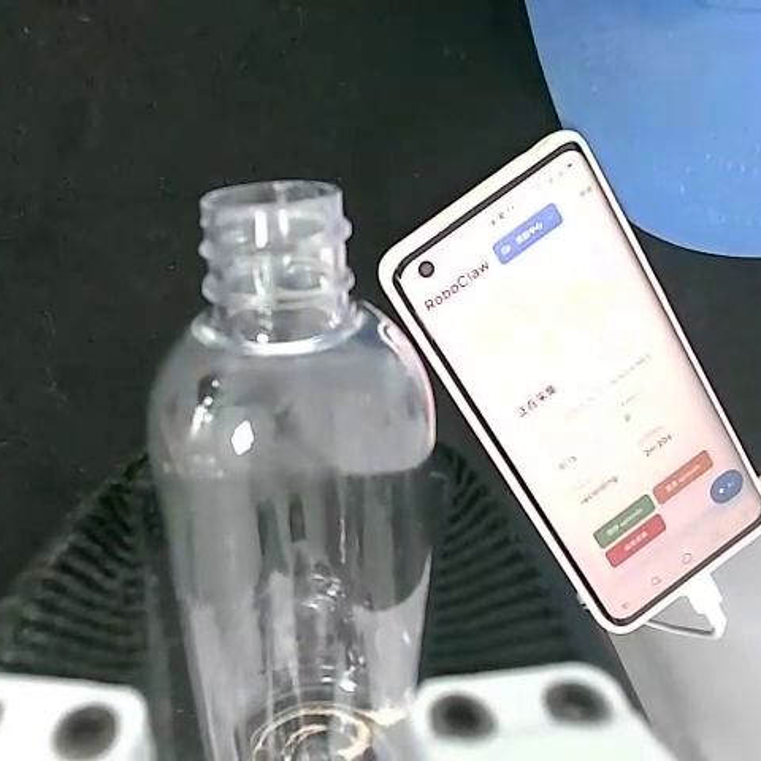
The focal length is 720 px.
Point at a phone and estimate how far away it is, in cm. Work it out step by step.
Pixel: (566, 382)
Endpoints: (487, 450), (678, 326)
Apparent size = √((678 - 487)² + (450 - 326)²) = 228 px
Physical size ≈ 7.5 cm
Depth = focal length · physical size / apparent size = 720 · 7.5 / 228 = 23.7 cm
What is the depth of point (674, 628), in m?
0.283
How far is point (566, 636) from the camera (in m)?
0.087
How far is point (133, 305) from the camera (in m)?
0.206
